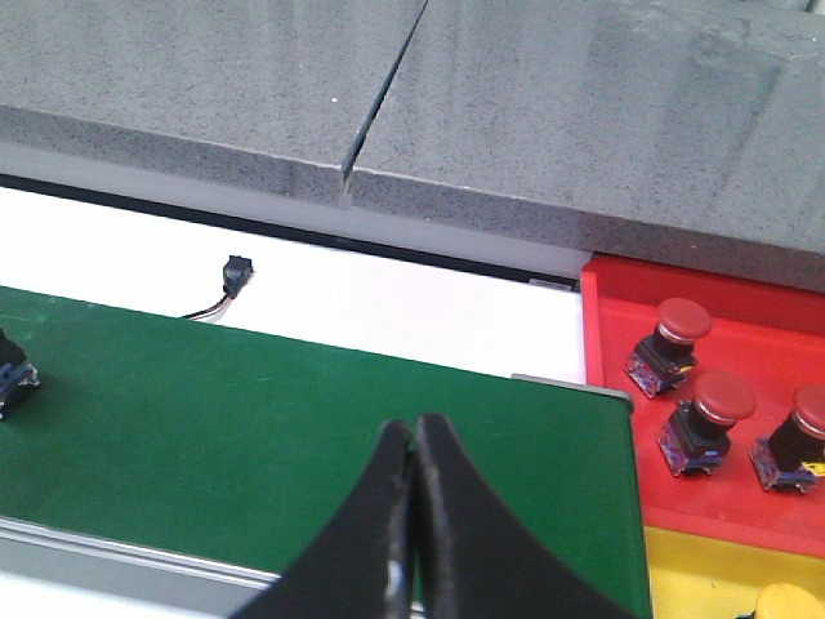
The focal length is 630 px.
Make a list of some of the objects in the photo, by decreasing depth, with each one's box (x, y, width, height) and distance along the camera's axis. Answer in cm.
- gray stone slab: [351, 0, 474, 290], 62.5 cm
- gray stone slab: [0, 0, 422, 204], 59.8 cm
- red tray: [581, 257, 244, 300], 55.7 cm
- black plastic part: [223, 255, 30, 44], 54.4 cm
- black cable connector: [182, 255, 72, 65], 54.4 cm
- black plastic part: [651, 328, 44, 37], 46.7 cm
- red emergency stop button: [657, 298, 55, 46], 45.3 cm
- black plastic part: [682, 402, 51, 53], 42.2 cm
- black plastic part: [768, 413, 57, 59], 42.2 cm
- red emergency stop button: [794, 384, 31, 56], 40.6 cm
- red emergency stop button: [694, 371, 63, 55], 40.4 cm
- yellow tray: [645, 526, 180, 93], 39.6 cm
- green conveyor belt: [0, 288, 651, 328], 35.7 cm

